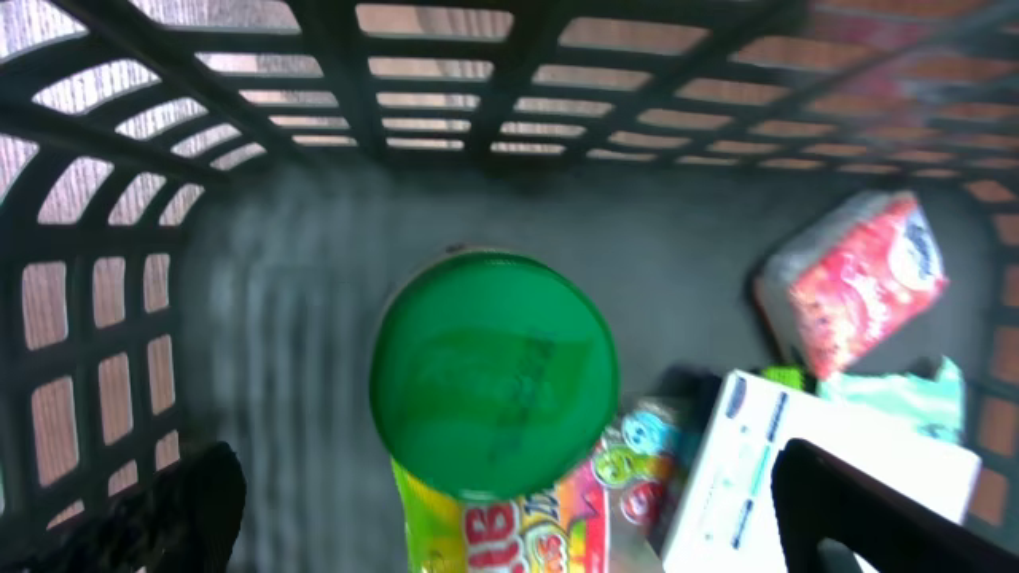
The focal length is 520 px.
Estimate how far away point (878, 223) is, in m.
0.22
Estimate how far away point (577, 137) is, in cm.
17.1
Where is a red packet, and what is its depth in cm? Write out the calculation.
Position in the image: (854, 279)
Endpoints: (773, 335), (928, 226)
Apparent size = sqrt((928 - 773)^2 + (335 - 226)^2) = 189 px
Physical size: about 8.1 cm
Depth = focal length * physical size / apparent size = 520 * 8.1 / 189 = 22.3 cm
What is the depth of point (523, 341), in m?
0.13
